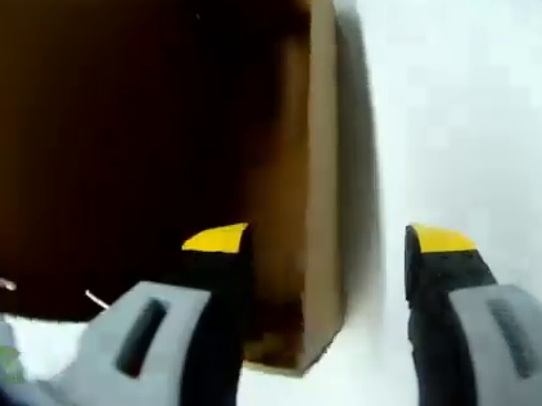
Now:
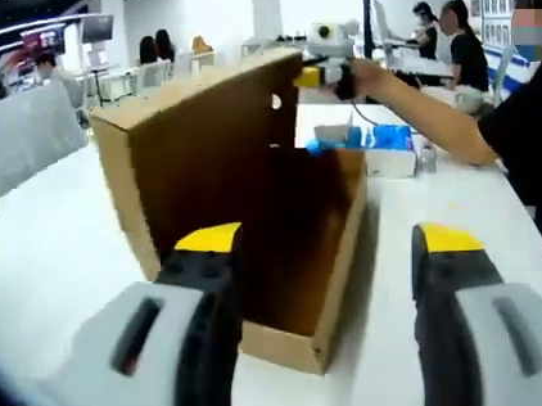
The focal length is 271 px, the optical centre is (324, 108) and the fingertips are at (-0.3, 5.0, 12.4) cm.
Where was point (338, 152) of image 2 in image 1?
out of view
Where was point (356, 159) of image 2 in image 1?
out of view
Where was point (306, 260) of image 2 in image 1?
[270, 129]
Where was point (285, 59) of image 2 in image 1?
out of view
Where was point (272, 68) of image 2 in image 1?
out of view
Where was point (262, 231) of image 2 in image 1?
[198, 113]
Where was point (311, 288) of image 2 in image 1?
[286, 181]
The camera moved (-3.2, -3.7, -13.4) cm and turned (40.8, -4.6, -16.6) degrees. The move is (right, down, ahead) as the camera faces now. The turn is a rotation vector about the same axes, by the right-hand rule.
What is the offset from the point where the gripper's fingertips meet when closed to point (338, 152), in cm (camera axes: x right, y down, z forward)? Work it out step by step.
Match in image 1: out of view, so can't triangulate
Estimated depth ≈ 39.0 cm
Right of the camera = (x - centre x) × depth / focal length = (338 - 324) × 39.0 / 271 = 2.0 cm
Down from the camera = (y - centre y) × depth / focal length = (152 - 108) × 39.0 / 271 = 6.3 cm
From the fingertips = (right, down, depth) - fingertips = (2.0, 6.3, 39.0) - (-0.3, 5.0, 12.4) = (2.3, 1.3, 26.6) cm
Is that point where the fingertips would close? no
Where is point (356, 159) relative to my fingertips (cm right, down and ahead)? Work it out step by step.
Match in image 1: out of view, so can't triangulate
Estimated depth ≈ 38.7 cm
Right of the camera ≈ 4.7 cm
Down from the camera ≈ 7.5 cm
From the fingertips = (right, down, depth) - fingertips = (4.7, 7.5, 38.7) - (-0.3, 5.0, 12.4) = (5.0, 2.5, 26.3) cm
Is that point where the fingertips would close? no
